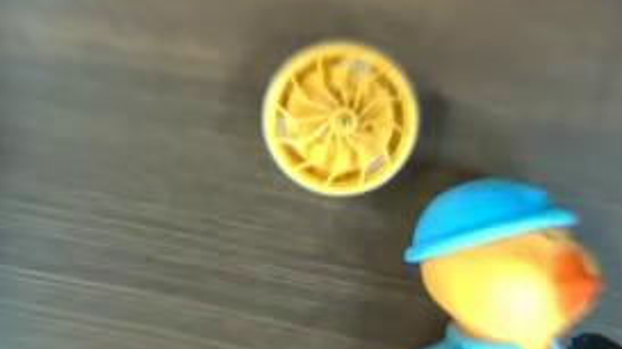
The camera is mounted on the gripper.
By my estimate, pixel (422, 322) is 28.8 cm from the camera.
The camera is separated from pixel (326, 96) by 25.1 cm.
The distance separating pixel (135, 279) and pixel (249, 17) is roughly 10.8 cm.
Along the camera's viewing axis, pixel (249, 17) is 26.9 cm out.
Pixel (379, 135) appears at a camera distance of 25.3 cm.
The camera sees pixel (105, 142) at a depth of 27.3 cm.
The distance between the lens and pixel (135, 279) is 28.0 cm.
